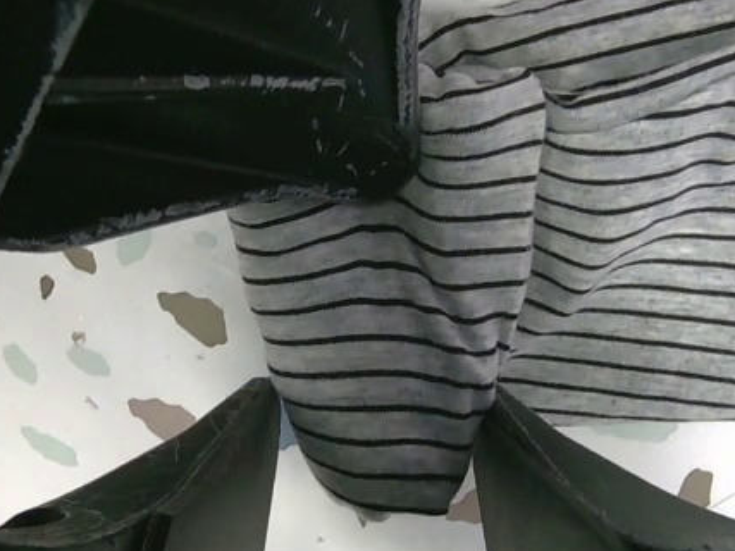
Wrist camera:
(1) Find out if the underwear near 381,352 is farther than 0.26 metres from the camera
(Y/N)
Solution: N
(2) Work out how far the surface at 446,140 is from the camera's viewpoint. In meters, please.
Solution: 0.115 metres
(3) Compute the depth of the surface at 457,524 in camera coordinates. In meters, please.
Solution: 0.174 metres
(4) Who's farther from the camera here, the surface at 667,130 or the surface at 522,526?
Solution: The surface at 667,130
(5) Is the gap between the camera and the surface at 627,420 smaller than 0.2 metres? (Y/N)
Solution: Y
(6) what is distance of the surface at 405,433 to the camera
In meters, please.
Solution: 0.124 metres
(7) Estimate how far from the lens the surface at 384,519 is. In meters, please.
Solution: 0.175 metres
